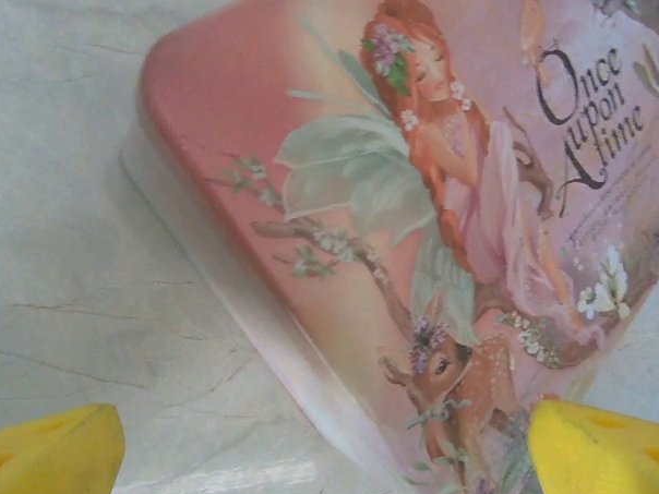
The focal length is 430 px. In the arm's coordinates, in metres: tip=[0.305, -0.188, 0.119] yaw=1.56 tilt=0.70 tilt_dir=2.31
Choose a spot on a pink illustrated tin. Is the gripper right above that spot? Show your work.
Pink illustrated tin: pixel (420, 193)
Going straight down, the gripper lands at: (195, 348)
Error right in the picture: about 0.040 m
Error up in the picture: about 0.055 m
Picture right, in the arm's axes = (cos(yaw), sin(yaw)) = (cos(1.56), sin(1.56)) = (0.011, 1.000)
Picture up, in the arm's axes = (-sin(yaw), cos(yaw)) = (-1.000, 0.011)
Move = error right * picture right + error up * picture up = 0.040 * (0.011, 1.000) + 0.055 * (-1.000, 0.011) = (-0.055, 0.041) m
Target = tip + move = (0.305, -0.188) + (-0.055, 0.041) = (0.250, -0.147) m
Length of the move = sqrt((-0.055)^2 + 0.041^2) = 0.069 m
Lined up (within 0.02 m)? 0.069 >= 0.02, so no
